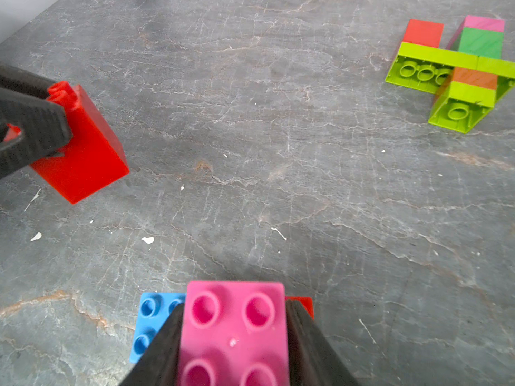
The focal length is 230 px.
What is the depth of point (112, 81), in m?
0.32
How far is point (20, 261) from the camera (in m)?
0.22
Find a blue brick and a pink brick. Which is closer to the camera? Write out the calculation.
Blue brick: at (157, 304), depth ≈ 12.2 cm
Pink brick: at (233, 343), depth ≈ 6.5 cm
Comparison: 6.5 < 12.2
Closer to the camera: pink brick
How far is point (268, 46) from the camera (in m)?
0.31
